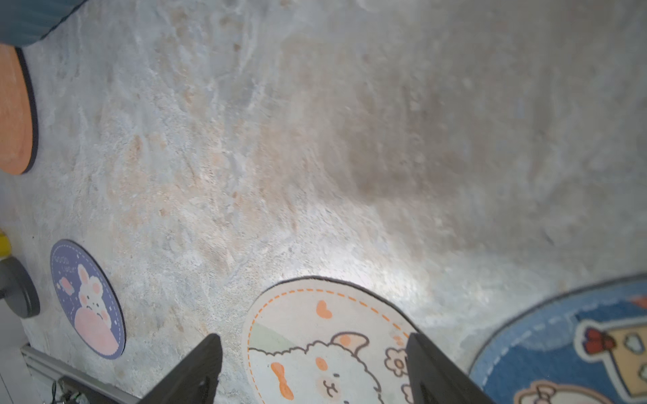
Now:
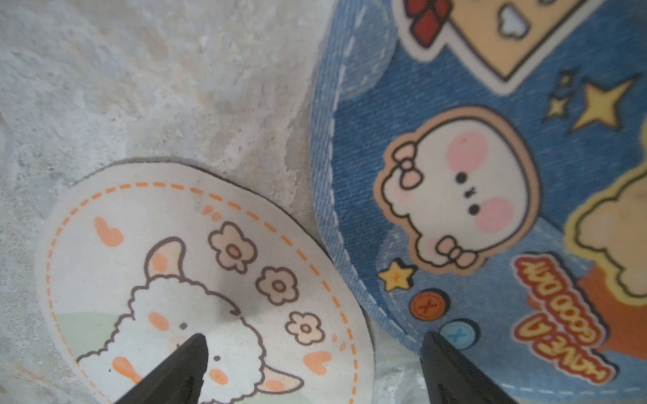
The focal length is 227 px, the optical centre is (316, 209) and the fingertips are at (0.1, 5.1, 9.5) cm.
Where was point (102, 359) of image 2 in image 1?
[267, 357]
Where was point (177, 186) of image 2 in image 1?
[385, 317]
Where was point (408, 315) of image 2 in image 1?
out of view
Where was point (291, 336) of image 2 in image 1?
out of view
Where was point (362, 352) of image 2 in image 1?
out of view
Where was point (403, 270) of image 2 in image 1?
out of view
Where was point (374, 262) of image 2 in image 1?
out of view
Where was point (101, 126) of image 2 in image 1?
[354, 264]
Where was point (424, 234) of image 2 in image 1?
out of view
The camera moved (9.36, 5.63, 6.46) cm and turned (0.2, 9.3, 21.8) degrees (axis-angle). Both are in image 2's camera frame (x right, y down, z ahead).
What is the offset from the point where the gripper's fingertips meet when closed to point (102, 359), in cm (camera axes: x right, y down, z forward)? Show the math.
Match in image 1: (267, 357)
Lens distortion: small
Without the rotation = (267, 357) rotated by (-0.2, -9.3, -21.8) degrees = (289, 377)
Parallax in x = 289 - 102 = 187 px
Pixels from centre = 289 - 316 = -27 px
Depth = (focal length * move right - pixels from centre * move ahead) / parallax = (227 * 9.36 - (-27) * 6.46) / 187 = (2124.72 - (-174.42)) / 187 = 2299.14 / 187 = 12.3 cm
Right of the camera: about -11.6 cm
Down from the camera: about 7.6 cm
From the fingertips = (right, down, depth) - fingertips = (-11.6, 7.6, 12.3) - (0.1, 5.1, 9.5) = (-11.7, 2.5, 2.8) cm
Between the fingers? no
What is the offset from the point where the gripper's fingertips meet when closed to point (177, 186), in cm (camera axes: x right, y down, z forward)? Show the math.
Match in image 1: (385, 317)
Lens distortion: small
Without the rotation = (385, 317) rotated by (-0.2, -9.3, -21.8) degrees = (380, 288)
Parallax in x = 380 - 177 = 203 px
Pixels from centre = 380 - 316 = 64 px
Depth = (focal length * move right - pixels from centre * move ahead) / parallax = (227 * 9.36 - 64 * 6.46) / 203 = (2124.72 - 413.44) / 203 = 1711.28 / 203 = 8.4 cm
Right of the camera = (x - centre x) * depth / focal length = (177 - 316) * 8.4 / 227 = -5.1 cm
Down from the camera = (y - centre y) * depth / focal length = (186 - 209) * 8.4 / 227 = -0.9 cm
From the fingertips = (right, down, depth) - fingertips = (-5.1, -0.9, 8.4) - (0.1, 5.1, 9.5) = (-5.2, -6.0, -1.1) cm
Between the fingers? no
